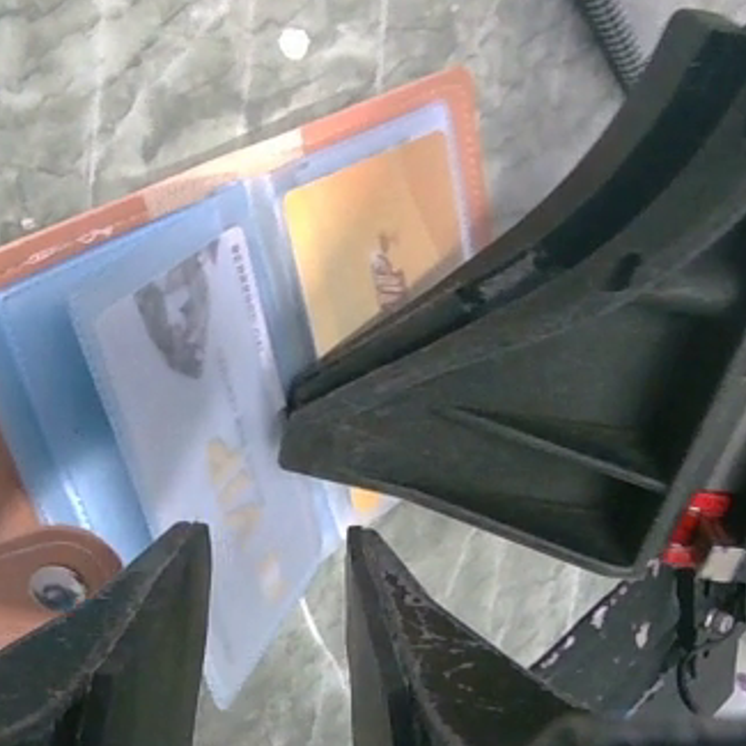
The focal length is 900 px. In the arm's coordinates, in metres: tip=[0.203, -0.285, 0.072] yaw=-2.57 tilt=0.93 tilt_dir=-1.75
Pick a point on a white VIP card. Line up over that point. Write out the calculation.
White VIP card: at (180, 347)
Where the gripper would land: (156, 486)
Offset right in the image ≈ 0.006 m
Offset up in the image ≈ 0.028 m
Image right, in the arm's axes = (cos(yaw), sin(yaw)) = (cos(-2.57), sin(-2.57)) = (-0.841, -0.541)
Image up, in the arm's axes = (-sin(yaw), cos(yaw)) = (0.541, -0.841)
Move = offset right * image right + offset up * image up = 0.006 * (-0.841, -0.541) + 0.028 * (0.541, -0.841) = (0.010, -0.027) m
Target = tip + move = (0.203, -0.285) + (0.010, -0.027) = (0.213, -0.312) m
Distance to move = sqrt(0.010^2 + (-0.027)^2) = 0.029 m
Lined up already (within 0.02 m)? 0.029 >= 0.02, so no
